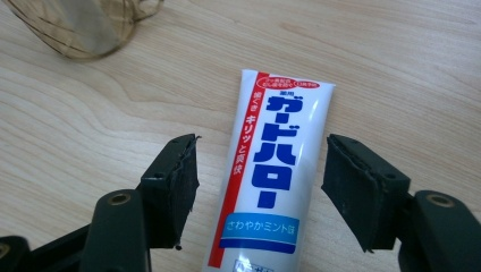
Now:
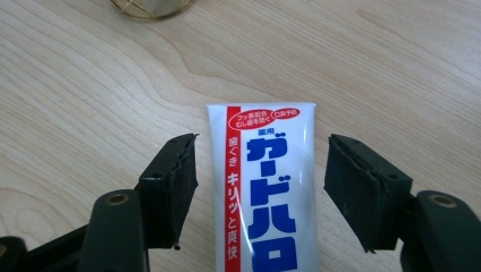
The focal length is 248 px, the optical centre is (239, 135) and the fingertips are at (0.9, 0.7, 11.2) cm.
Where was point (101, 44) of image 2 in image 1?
[45, 88]
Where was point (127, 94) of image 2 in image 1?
[72, 129]
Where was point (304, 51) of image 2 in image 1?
[235, 66]
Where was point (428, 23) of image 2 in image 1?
[343, 26]
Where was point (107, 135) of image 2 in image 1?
[53, 170]
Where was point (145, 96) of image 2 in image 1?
[90, 129]
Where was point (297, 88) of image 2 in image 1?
[232, 100]
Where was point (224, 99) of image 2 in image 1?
[164, 119]
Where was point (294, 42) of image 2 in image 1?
[226, 59]
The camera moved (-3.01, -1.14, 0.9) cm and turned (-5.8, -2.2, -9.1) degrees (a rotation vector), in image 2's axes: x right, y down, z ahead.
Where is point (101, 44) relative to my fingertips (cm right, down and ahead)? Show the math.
Same point in image 1: (45, 88)
Lens distortion: small
Without the rotation = (45, 88) rotated by (5.8, 2.2, 9.1) degrees = (66, 33)
Disparity in x = 66 - 101 = -35 px
Pixels from centre = 66 - 239 = -173 px
Depth = (focal length * move right - pixels from centre * move ahead) / disparity = (248 * (-3.01) - (-173) * 0.9) / (-35) = (-746.48 - (-155.7)) / (-35) = -590.78 / (-35) = 16.9 cm
Right of the camera = (x - centre x) * depth / focal length = (101 - 239) * 16.9 / 248 = -9.4 cm
Down from the camera = (y - centre y) * depth / focal length = (44 - 135) * 16.9 / 248 = -6.2 cm
Offset = (right, down, depth) - fingertips = (-9.4, -6.2, 16.9) - (0.9, 0.7, 11.2) = (-10.3, -6.9, 5.7) cm
Would closing now pinch that exact spot? no
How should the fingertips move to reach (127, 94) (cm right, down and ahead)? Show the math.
Same point in image 1: (72, 129)
Lens distortion: small
Without the rotation = (72, 129) rotated by (5.8, 2.2, 9.1) degrees = (88, 79)
Disparity in x = 88 - 127 = -39 px
Pixels from centre = 88 - 239 = -151 px
Depth = (focal length * move right - pixels from centre * move ahead) / disparity = (248 * (-3.01) - (-151) * 0.9) / (-39) = (-746.48 - (-135.9)) / (-39) = -610.58 / (-39) = 15.7 cm
Right of the camera = (x - centre x) * depth / focal length = (127 - 239) * 15.7 / 248 = -7.1 cm
Down from the camera = (y - centre y) * depth / focal length = (94 - 135) * 15.7 / 248 = -2.6 cm
Offset = (right, down, depth) - fingertips = (-7.1, -2.6, 15.7) - (0.9, 0.7, 11.2) = (-8.0, -3.3, 4.5) cm
Would closing now pinch that exact spot? no
